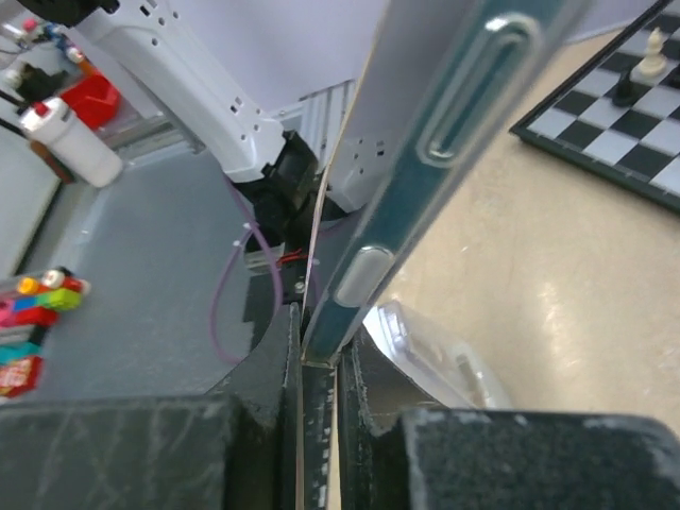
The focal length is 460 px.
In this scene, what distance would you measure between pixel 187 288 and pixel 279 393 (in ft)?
1.95

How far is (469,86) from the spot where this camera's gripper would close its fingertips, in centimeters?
10.5

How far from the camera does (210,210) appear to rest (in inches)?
28.13

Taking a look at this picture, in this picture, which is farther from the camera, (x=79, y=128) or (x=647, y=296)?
(x=79, y=128)

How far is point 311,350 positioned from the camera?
0.345 feet

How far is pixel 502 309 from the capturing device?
44.7 cm

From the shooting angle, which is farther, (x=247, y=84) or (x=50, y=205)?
(x=50, y=205)

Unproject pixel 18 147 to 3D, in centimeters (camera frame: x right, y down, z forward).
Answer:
(-184.0, -61.7, 257.1)

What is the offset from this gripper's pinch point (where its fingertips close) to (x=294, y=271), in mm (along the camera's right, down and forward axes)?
(-49, -8, 414)

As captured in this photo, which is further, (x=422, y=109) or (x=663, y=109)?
(x=663, y=109)

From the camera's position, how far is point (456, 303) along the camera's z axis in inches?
18.50

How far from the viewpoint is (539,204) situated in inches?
19.42

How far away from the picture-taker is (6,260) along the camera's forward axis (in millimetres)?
2398

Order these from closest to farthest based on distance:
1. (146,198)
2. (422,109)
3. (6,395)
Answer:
(422,109) < (6,395) < (146,198)

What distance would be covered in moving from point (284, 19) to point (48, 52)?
1143 millimetres

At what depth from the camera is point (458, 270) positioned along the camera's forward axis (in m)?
0.49

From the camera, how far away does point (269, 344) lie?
0.349 ft

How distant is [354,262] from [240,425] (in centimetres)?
5.3

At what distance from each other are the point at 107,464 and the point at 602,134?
0.56m

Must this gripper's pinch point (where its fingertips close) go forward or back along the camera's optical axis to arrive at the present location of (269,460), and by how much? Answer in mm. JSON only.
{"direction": "back", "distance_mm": 102}

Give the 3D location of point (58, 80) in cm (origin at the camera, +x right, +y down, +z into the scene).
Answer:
(-87.0, -54.1, 139.8)

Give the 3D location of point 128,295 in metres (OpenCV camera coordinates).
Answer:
(-0.320, 0.062, 0.685)

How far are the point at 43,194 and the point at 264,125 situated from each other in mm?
2789

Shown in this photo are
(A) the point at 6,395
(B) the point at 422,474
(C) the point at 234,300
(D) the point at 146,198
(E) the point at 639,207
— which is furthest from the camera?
(D) the point at 146,198

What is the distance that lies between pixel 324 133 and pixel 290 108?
117mm

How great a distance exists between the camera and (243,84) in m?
0.76

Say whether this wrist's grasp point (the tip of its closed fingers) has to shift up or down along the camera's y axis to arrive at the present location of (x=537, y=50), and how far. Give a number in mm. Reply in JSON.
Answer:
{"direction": "up", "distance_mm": 52}
